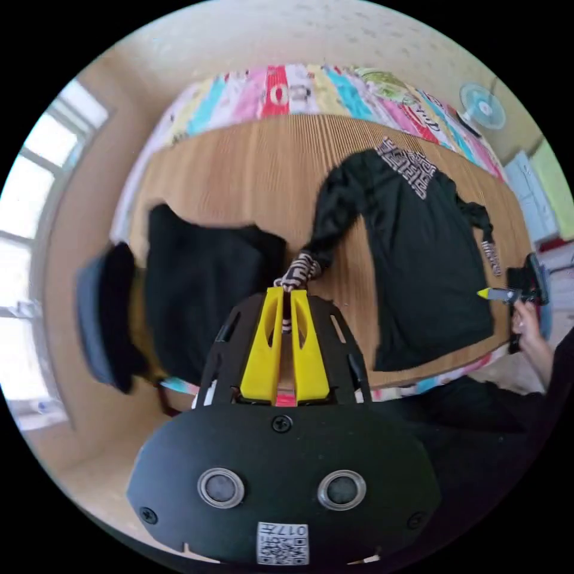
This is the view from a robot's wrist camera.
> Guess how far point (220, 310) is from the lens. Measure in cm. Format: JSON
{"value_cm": 31.9}
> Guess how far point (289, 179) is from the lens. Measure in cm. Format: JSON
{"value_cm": 44.1}
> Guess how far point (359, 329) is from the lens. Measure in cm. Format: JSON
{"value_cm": 41.3}
